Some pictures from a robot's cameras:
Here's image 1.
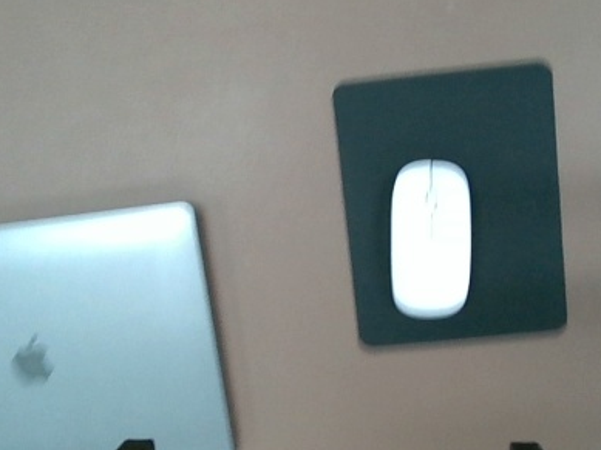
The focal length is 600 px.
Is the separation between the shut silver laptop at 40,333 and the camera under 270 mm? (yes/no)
no

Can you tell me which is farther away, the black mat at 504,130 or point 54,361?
point 54,361

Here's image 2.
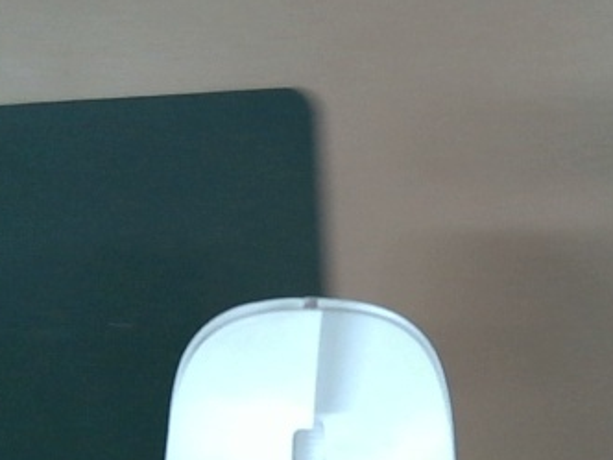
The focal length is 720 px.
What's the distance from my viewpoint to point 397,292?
278 mm

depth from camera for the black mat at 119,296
290 mm

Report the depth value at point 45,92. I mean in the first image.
487 mm

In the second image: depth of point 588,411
276 mm

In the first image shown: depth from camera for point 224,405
487 mm

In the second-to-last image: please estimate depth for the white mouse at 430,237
430 mm

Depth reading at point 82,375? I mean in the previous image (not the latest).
502 mm

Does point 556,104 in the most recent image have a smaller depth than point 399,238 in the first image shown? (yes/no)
yes

